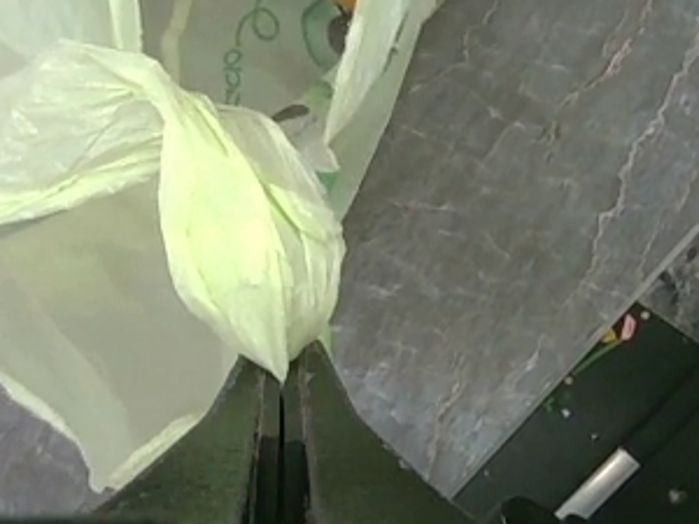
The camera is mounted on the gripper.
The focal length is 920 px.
what depth is the spot at (422, 350) at
Measure in inches. -> 14.8
Estimate the true distance between the spot at (418, 338) and the spot at (271, 8). Measure in inches. -> 6.6
So how far away from us is the spot at (418, 338) in this picture? Measure in inches. -> 14.8
Estimate the true distance between the spot at (422, 350) and the spot at (506, 452). Measure in inches. -> 2.0
